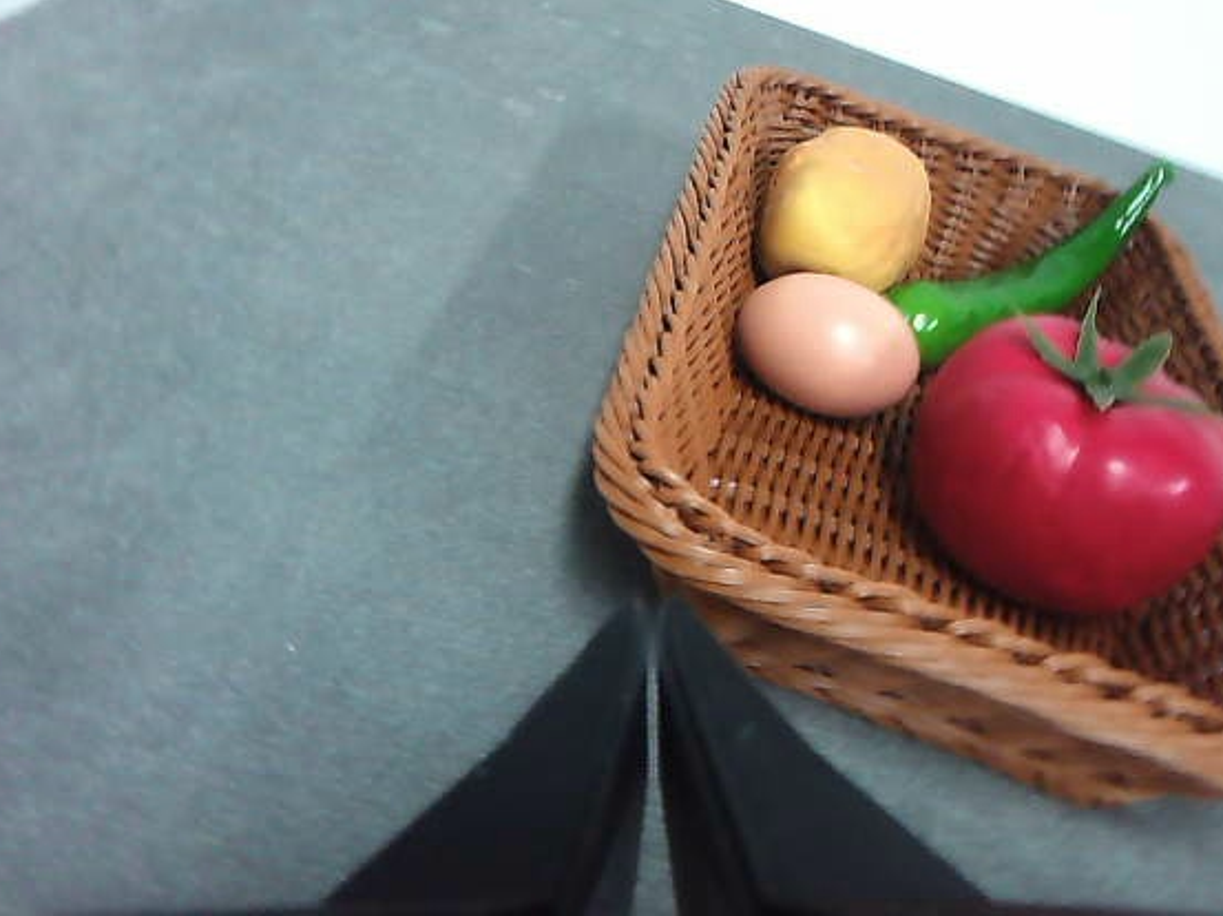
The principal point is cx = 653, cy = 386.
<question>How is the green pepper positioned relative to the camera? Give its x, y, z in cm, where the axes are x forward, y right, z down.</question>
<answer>(35.6, 10.5, -2.6)</answer>
